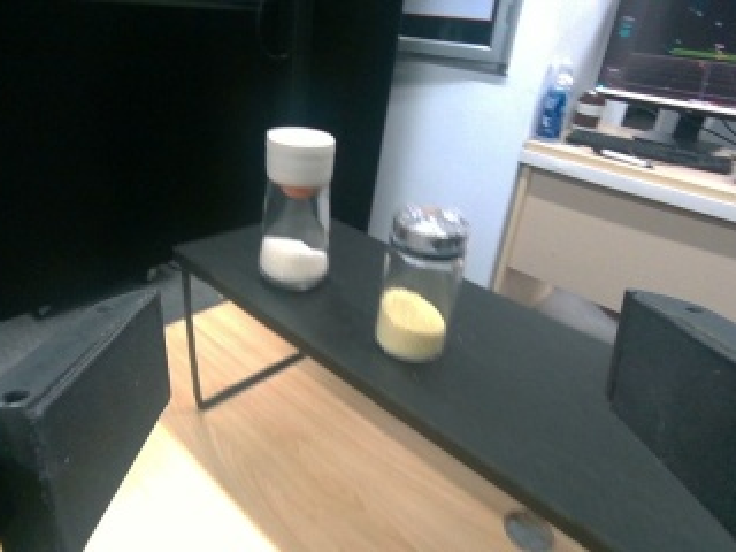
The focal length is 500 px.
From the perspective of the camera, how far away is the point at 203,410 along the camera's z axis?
0.628m

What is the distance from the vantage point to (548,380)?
0.378 meters

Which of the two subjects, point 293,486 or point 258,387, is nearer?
point 293,486

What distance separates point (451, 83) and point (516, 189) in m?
0.436

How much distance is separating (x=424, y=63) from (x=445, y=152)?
1.080 feet

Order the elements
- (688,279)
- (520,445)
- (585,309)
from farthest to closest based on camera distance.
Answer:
(585,309) > (688,279) > (520,445)

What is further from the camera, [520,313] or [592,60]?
[592,60]

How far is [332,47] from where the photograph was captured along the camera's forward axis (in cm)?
163.9

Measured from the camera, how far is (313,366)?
2.405 feet

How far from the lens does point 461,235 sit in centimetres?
34.3

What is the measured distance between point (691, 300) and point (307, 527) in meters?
1.412

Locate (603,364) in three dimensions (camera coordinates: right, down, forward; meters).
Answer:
(0.186, 0.070, 0.406)

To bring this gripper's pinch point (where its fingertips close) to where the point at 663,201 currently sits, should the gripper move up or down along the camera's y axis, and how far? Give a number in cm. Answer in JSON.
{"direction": "up", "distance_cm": 21.4}

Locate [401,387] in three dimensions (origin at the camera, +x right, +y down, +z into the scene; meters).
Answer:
(0.023, 0.078, 0.350)

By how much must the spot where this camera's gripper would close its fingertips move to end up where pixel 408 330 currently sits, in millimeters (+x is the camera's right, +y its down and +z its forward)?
(26, 33, 259)

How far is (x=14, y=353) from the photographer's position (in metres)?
1.538

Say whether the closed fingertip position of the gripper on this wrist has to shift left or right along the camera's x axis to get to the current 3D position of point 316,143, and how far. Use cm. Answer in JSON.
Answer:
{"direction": "left", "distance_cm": 4.7}

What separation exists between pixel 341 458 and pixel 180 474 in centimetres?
18.1

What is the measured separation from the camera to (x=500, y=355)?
40.1 cm

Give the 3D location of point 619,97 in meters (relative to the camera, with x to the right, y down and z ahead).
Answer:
(0.899, -0.639, 1.836)

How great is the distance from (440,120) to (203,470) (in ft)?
5.201

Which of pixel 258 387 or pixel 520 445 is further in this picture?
pixel 258 387

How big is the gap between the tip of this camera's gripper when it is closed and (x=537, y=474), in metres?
0.232

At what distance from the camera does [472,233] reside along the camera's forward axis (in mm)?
1906

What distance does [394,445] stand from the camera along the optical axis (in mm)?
616

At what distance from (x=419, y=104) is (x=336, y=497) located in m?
1.627

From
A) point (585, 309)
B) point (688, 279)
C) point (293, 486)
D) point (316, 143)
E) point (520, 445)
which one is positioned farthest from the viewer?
point (585, 309)
